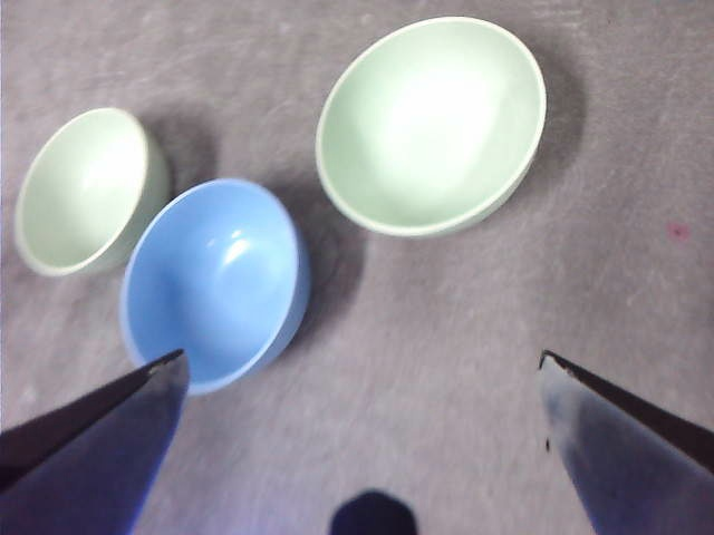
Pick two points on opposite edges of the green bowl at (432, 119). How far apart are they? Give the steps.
Actual size ≈ 13.7 cm
Edges: (318, 126), (542, 126)
Size in pixels = 542 - 318 = 224 px
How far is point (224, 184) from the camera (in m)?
0.34
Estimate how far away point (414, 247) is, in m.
0.33
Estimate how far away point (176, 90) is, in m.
0.46
